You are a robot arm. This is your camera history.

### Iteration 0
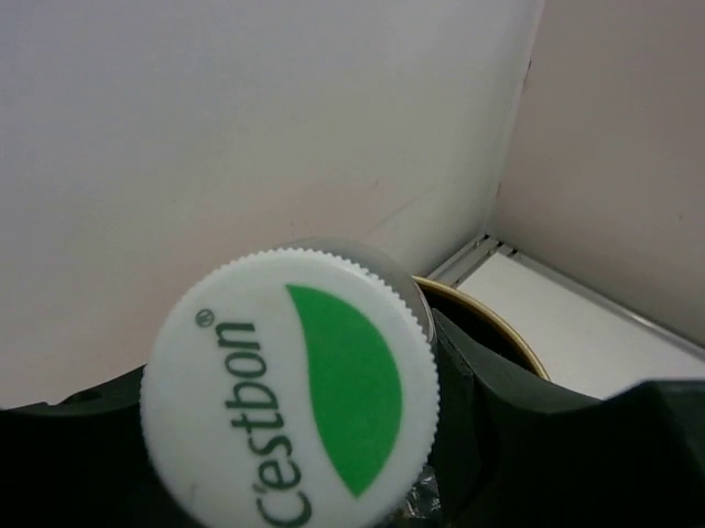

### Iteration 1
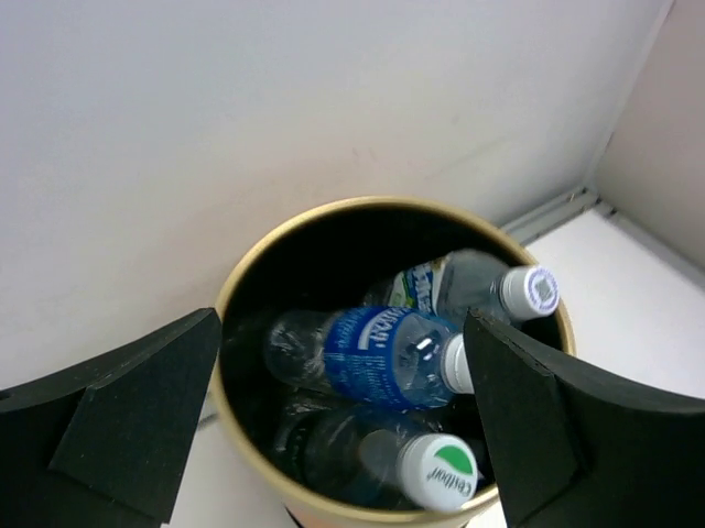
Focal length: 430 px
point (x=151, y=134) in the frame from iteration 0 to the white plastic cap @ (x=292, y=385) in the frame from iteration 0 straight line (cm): 29
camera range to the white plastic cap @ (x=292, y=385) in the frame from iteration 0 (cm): 6

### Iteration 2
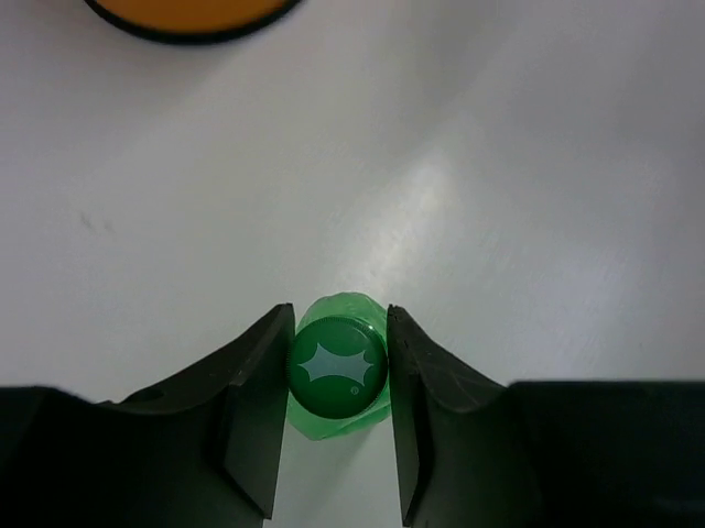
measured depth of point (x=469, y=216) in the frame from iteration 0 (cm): 77
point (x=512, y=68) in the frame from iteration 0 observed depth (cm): 64
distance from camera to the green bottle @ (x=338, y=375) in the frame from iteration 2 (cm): 12
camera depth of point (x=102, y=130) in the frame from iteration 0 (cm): 27
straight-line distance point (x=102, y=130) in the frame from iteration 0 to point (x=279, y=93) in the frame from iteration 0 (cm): 14
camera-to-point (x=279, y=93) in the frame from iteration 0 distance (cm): 36
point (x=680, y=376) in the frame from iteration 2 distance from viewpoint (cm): 31
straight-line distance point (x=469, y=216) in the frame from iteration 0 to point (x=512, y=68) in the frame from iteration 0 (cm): 25
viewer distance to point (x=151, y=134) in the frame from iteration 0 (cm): 30
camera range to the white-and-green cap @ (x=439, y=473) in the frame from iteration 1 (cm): 19
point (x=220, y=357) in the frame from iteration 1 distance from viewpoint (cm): 27
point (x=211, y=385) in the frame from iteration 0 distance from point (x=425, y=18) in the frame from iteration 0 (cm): 48
